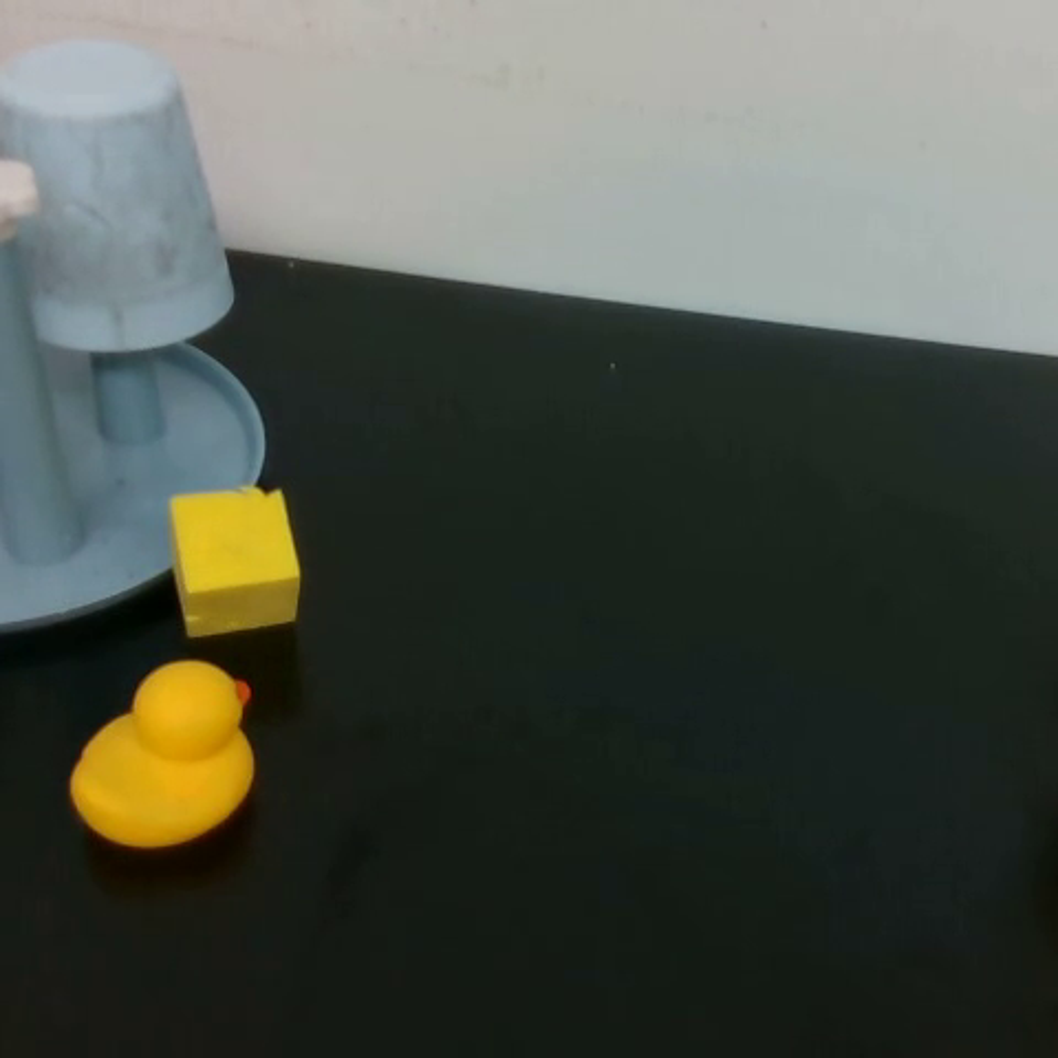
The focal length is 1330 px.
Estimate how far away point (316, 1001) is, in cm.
31.1
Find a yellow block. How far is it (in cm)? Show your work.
Position in the image: (232, 541)
Edges: (225, 493), (246, 628)
Apparent size = sqrt((246 - 225)^2 + (628 - 493)^2) = 137 px
Real size: about 3.9 cm
Distance from the camera = focal length * real size / apparent size = 1330 * 3.9 / 137 = 37.9 cm
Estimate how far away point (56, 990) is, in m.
0.302
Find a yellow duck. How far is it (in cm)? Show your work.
Position in the image: (164, 772)
Edges: (123, 717), (232, 813)
Apparent size = sqrt((232 - 123)^2 + (813 - 717)^2) = 145 px
Real size: about 3.6 cm
Distance from the camera = focal length * real size / apparent size = 1330 * 3.6 / 145 = 33.0 cm
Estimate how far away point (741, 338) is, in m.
0.564
